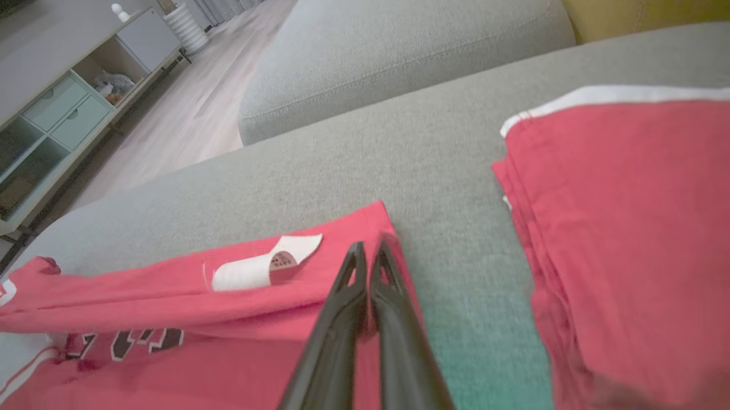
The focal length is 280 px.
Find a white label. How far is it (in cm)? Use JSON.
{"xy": [257, 270], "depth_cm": 16.5}
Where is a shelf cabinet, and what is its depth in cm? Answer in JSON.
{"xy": [63, 107], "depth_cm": 154.5}
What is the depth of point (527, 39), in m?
0.343
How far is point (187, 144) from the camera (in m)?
1.405
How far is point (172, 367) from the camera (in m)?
0.162
